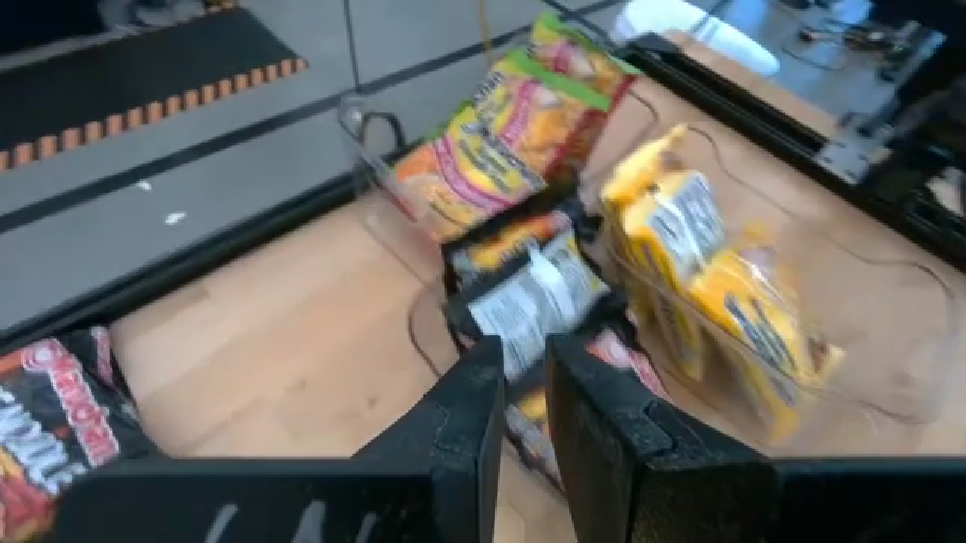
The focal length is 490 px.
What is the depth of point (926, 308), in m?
0.500
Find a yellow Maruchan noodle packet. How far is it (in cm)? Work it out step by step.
Pixel: (464, 180)
Edges: (418, 219), (504, 147)
Size in pixels = sqrt((504 - 418)^2 + (219 - 147)^2) = 112 px
Physical size ≈ 9.8 cm
Depth = focal length * physical size / size in pixels = 490 * 9.8 / 112 = 42.9 cm
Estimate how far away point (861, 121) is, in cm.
64.4
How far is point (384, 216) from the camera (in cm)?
44.4
